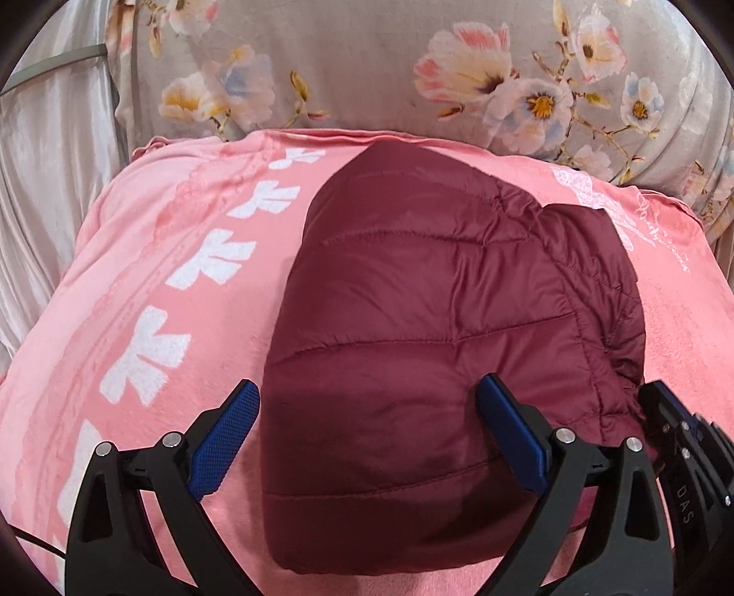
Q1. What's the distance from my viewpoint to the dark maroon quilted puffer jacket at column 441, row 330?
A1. around 12.5 centimeters

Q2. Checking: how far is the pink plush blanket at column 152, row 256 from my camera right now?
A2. around 32.4 centimeters

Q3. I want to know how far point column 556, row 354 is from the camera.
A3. around 11.4 centimeters

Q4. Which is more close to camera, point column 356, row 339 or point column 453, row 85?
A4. point column 356, row 339

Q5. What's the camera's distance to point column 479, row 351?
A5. around 12.1 centimeters

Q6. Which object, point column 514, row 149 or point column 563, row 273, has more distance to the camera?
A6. point column 514, row 149

